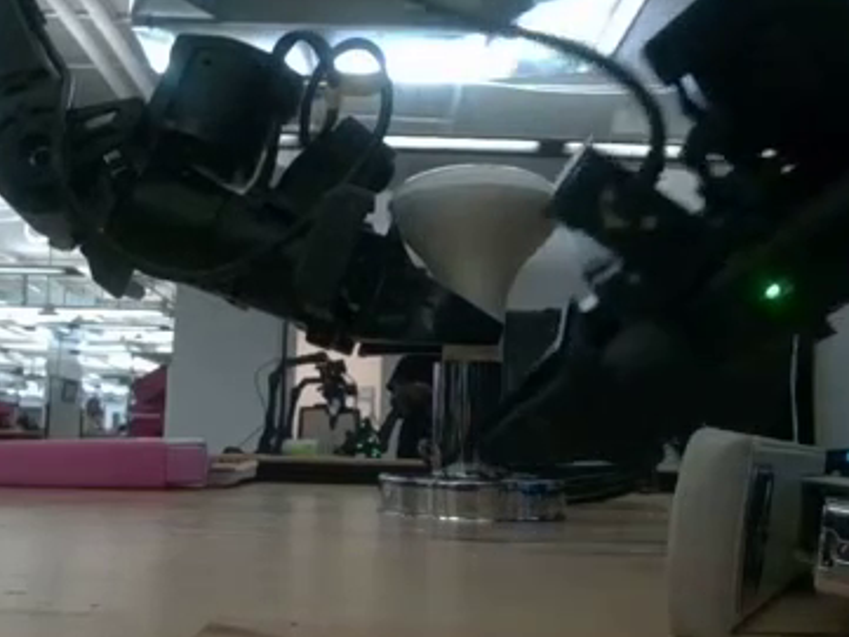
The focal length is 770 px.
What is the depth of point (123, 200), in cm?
40.2
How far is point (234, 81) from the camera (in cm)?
41.0
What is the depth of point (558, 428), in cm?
32.3
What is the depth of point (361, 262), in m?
0.368
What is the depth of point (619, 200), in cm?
27.5
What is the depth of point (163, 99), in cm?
42.3
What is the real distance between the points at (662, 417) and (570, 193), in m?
0.099
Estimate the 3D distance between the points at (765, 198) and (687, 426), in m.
0.112
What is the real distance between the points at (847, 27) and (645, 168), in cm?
8.4
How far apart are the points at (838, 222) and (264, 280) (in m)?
0.253
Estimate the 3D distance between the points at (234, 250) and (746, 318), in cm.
24.0
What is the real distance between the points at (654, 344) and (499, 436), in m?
0.106
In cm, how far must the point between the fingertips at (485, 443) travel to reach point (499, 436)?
2.5
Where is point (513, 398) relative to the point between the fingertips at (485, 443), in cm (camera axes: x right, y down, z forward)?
1.4, -2.1, 0.5
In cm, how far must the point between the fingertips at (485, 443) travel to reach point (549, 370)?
4.5
